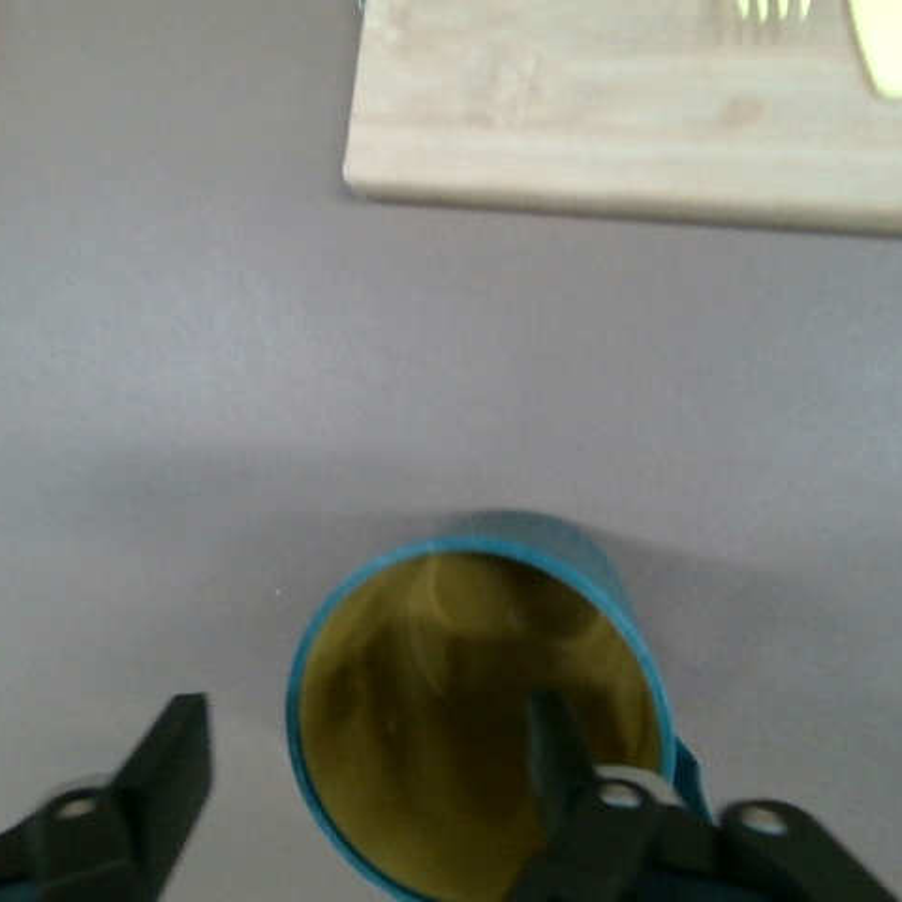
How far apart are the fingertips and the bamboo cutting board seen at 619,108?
188 mm.

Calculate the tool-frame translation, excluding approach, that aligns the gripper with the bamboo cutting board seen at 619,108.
73 mm right / 157 mm up.

